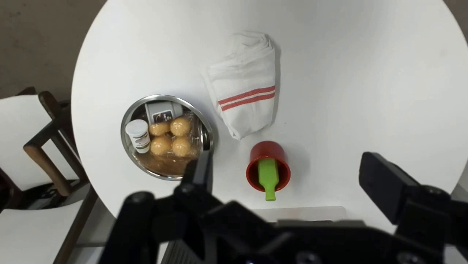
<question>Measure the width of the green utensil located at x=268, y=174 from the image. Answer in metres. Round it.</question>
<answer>~0.04 m</answer>
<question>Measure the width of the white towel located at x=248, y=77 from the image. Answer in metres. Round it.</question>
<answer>~0.14 m</answer>
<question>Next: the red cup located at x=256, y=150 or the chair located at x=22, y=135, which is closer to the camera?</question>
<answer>the red cup</answer>
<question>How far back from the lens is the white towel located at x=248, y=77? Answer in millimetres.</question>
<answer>~524 mm</answer>
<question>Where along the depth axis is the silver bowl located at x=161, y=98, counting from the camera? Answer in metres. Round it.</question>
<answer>~0.52 m</answer>
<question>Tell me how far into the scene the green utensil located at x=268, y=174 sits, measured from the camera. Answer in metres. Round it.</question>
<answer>~0.54 m</answer>
